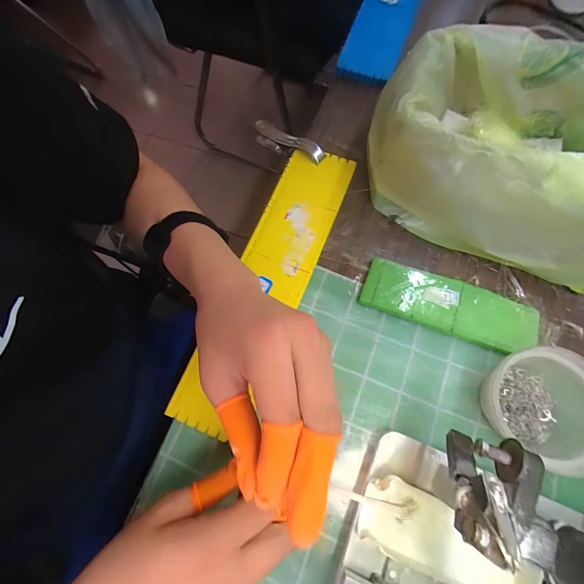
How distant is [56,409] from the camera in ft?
1.211

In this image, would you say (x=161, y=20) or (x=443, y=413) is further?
(x=161, y=20)

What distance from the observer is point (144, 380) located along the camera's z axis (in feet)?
1.308

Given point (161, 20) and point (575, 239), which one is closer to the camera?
point (575, 239)

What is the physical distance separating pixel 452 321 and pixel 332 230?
0.542 feet

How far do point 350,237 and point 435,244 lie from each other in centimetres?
10.1

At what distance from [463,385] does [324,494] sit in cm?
22.9

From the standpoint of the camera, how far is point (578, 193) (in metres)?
0.250

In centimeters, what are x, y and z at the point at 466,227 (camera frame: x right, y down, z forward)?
(19.0, -7.0, 32.6)

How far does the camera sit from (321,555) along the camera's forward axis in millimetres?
263

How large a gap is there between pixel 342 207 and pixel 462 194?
12.9 cm

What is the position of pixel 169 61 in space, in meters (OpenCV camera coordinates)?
(-0.367, -0.690, 0.895)

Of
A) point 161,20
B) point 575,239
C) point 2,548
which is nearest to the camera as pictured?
point 575,239

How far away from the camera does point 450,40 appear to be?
298 mm

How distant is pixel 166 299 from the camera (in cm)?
29.0

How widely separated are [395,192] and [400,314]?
14.0 centimetres

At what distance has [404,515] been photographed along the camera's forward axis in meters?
0.244

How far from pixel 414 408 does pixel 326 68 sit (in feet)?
3.143

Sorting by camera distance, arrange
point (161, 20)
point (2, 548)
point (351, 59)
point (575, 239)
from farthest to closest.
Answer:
point (161, 20) > point (351, 59) > point (2, 548) > point (575, 239)

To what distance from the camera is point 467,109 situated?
1.093 ft

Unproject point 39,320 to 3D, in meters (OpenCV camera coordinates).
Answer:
(-0.301, 0.034, 0.357)

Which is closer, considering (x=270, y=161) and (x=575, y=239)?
(x=575, y=239)

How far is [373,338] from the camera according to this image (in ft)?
1.061
